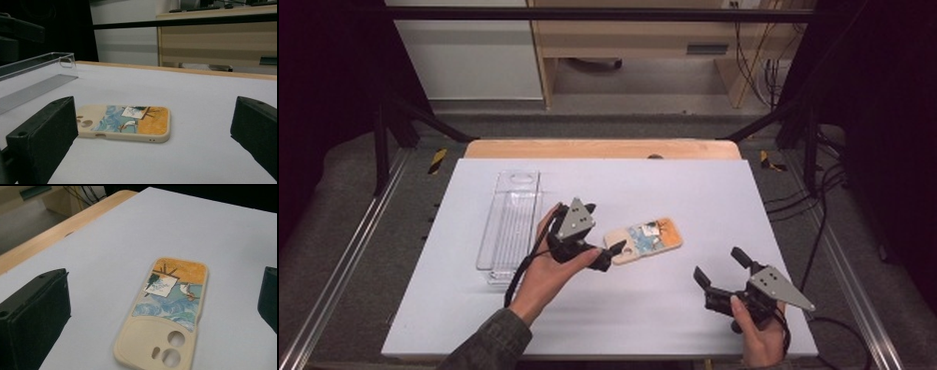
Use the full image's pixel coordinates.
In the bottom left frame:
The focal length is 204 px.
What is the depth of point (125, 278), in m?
0.30
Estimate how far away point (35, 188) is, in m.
1.34
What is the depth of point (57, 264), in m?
0.34
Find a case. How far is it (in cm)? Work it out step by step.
Position in the image: (168, 309)
Endpoints: (132, 310), (197, 323)
Apparent span = √((197 − 132)² + (323 − 310)²) = 66 px
Actual span ≈ 7.7 cm
Depth = focal length × actual span ÷ apparent span = 204 × 7.7 ÷ 66 = 23.8 cm
